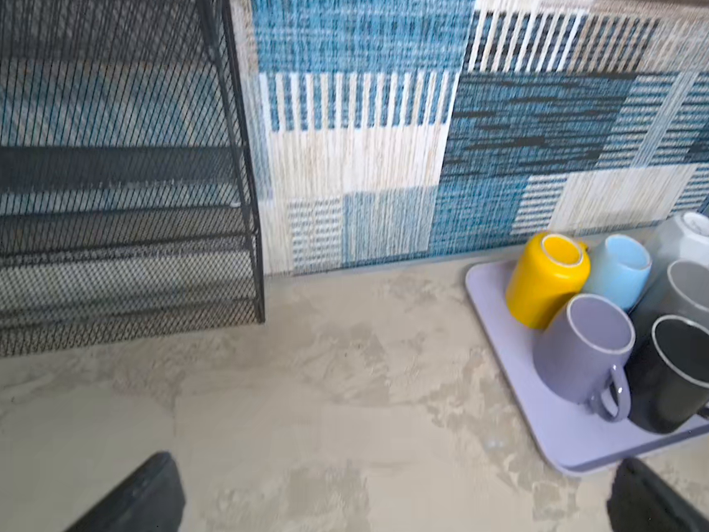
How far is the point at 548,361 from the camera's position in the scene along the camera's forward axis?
18.30 inches

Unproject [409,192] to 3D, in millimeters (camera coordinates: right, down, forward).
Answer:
(74, -92, 548)

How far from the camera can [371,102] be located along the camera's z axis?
0.453 metres

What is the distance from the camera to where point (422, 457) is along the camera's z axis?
16.71 inches

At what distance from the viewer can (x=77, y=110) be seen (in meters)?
0.401

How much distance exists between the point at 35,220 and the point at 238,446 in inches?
11.34

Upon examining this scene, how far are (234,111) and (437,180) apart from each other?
0.266m

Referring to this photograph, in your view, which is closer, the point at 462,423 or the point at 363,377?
the point at 462,423

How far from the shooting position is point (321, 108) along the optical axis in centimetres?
44.8

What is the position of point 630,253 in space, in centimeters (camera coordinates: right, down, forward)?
(33.7, -1.4, 47.0)

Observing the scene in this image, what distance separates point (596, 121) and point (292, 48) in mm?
408

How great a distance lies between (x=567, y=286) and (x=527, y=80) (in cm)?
23.4

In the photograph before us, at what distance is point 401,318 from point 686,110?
50.3 cm

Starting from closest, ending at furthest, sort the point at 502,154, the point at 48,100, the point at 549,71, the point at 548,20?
the point at 48,100, the point at 548,20, the point at 549,71, the point at 502,154

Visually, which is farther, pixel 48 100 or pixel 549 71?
pixel 549 71

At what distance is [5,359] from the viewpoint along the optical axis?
1.614ft

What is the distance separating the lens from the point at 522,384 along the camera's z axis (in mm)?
476

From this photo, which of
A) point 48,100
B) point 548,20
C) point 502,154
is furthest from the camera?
point 502,154

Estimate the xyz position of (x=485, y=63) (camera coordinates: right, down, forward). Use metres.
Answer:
(0.148, -0.212, 0.443)

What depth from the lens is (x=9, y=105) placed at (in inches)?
15.28

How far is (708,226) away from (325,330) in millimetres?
517

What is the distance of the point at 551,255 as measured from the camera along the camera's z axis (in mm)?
480

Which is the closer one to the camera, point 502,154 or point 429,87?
point 429,87
